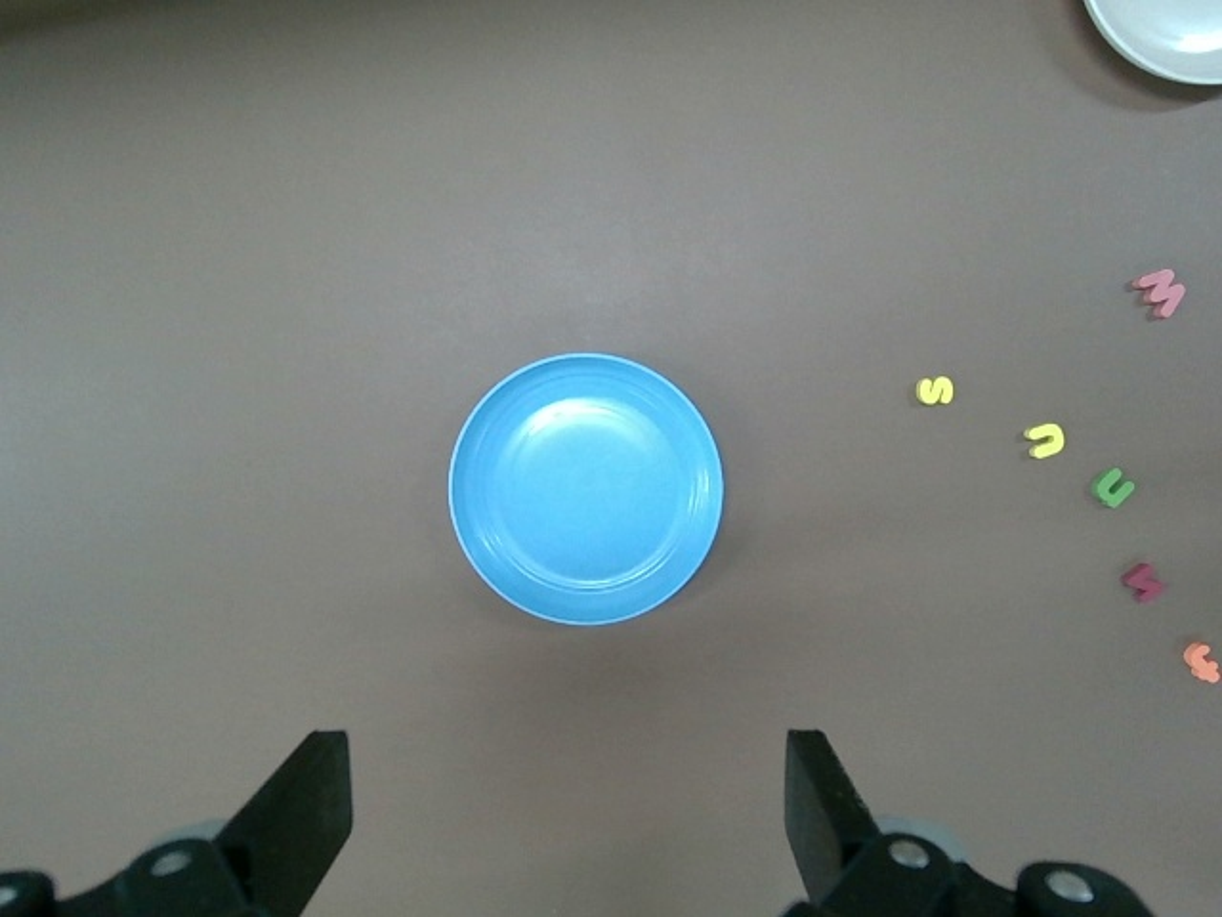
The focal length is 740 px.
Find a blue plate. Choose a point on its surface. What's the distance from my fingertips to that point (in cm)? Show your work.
Where the fingertips would meet: pixel (570, 746), depth ≈ 16.4 cm
Blue plate: pixel (587, 467), depth ≈ 54.9 cm
Ahead = object depth - fingertip depth = 54.9 - 16.4 = 38.5 cm
Right of the fingertips ≈ -1.2 cm
Down from the fingertips ≈ -6.2 cm
Distance = √(ahead² + right² + down²) = √(38.5² + (-1.2)² + (-6.2)²) = 39.0 cm
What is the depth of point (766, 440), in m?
0.553
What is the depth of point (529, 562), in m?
0.552
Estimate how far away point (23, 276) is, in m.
0.546
